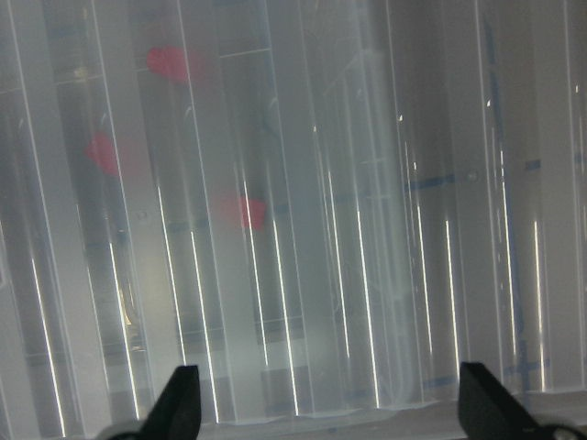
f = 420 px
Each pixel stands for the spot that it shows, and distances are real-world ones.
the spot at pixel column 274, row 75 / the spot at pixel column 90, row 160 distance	154 millimeters.
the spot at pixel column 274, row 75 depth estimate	312 millimeters.
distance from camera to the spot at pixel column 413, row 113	313 millimeters.
